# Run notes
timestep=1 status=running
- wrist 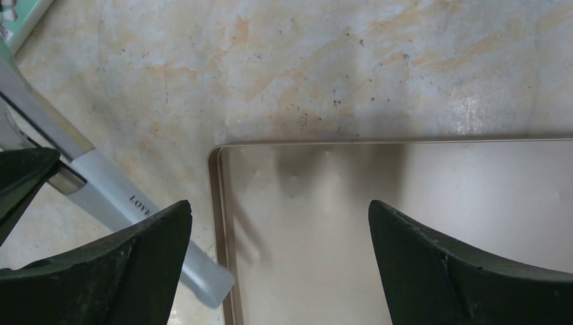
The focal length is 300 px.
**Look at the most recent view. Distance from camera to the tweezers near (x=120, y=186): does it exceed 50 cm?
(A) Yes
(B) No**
B

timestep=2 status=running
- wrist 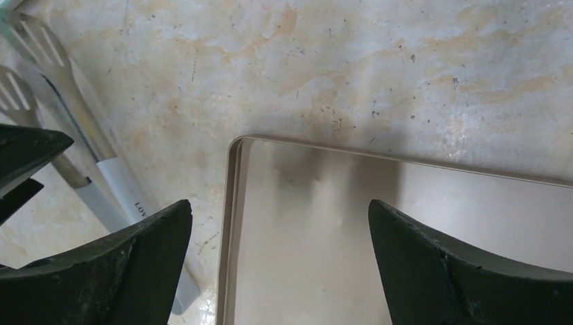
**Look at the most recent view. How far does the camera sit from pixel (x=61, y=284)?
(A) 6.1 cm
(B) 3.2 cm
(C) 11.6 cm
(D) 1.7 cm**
A

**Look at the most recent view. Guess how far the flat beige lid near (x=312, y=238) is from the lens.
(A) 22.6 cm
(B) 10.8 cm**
A

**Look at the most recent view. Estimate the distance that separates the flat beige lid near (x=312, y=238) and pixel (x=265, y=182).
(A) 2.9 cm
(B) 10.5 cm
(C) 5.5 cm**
C

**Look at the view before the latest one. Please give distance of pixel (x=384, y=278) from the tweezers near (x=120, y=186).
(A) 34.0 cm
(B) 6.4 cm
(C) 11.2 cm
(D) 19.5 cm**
D

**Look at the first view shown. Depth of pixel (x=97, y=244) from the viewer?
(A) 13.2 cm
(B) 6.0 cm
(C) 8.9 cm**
C

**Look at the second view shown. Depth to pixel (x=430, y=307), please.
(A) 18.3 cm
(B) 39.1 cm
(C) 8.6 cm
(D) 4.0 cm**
C

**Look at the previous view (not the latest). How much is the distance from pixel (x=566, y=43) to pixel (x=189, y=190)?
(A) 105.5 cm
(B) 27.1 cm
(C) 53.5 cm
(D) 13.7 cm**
B

